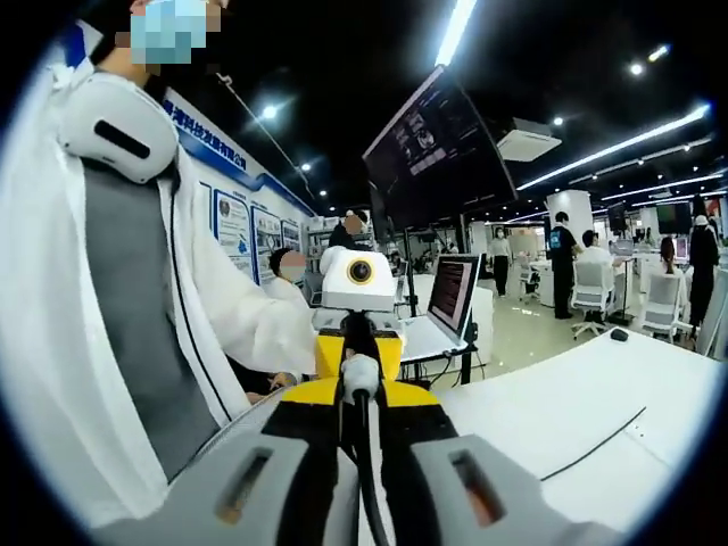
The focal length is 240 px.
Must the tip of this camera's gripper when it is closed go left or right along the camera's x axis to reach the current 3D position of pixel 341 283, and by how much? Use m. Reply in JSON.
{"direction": "left", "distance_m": 0.028}

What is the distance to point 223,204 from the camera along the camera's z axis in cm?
187.6

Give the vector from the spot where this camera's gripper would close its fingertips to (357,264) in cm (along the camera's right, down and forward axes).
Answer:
(-1.1, -7.1, 12.1)

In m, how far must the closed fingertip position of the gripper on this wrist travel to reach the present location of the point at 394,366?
0.020

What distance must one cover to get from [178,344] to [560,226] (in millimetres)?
3723

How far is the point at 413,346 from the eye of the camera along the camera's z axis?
25.51 inches

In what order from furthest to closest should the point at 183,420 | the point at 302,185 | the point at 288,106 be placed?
the point at 302,185
the point at 288,106
the point at 183,420

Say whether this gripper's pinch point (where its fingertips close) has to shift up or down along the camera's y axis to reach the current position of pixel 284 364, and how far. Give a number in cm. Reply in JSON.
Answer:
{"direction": "down", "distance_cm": 7.8}

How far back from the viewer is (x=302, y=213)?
4530 millimetres

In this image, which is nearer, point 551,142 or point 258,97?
point 258,97

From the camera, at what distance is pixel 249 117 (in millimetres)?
2080

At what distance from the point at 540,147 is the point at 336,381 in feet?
12.659

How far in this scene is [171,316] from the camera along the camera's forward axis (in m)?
0.199

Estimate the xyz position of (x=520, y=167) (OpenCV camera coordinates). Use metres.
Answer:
(2.962, -2.015, 3.531)

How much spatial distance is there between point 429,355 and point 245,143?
2.841 metres

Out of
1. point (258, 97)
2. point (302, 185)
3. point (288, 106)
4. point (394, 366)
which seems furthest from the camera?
point (302, 185)

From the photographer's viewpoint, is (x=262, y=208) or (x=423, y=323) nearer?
(x=423, y=323)

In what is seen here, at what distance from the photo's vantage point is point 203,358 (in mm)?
225

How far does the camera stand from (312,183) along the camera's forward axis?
13.814ft

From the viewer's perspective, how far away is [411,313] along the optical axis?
154.5 cm

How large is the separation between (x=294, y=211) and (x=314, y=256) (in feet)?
3.226

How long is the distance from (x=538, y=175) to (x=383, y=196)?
4.777m

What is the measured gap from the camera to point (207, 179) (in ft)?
5.305

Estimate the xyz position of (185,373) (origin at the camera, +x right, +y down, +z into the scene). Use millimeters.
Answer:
(-202, 113, 197)

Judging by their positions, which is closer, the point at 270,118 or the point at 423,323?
the point at 423,323

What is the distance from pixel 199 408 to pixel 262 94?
2.677 meters

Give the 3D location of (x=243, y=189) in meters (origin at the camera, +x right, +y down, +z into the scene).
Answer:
(-1.330, -0.928, 2.288)
